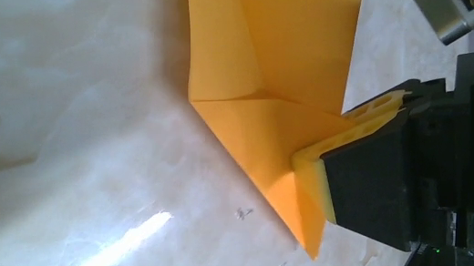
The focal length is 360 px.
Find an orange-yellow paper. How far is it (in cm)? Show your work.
Location: (273, 7)
Opposite edges: (190, 101), (342, 101)
Apparent size = 342 - 190 = 152 px
Real size ≈ 7.2 cm
Depth = focal length * real size / apparent size = 360 * 7.2 / 152 = 17.1 cm
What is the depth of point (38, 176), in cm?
11.6
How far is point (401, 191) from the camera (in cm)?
14.1
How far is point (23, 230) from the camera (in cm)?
11.5
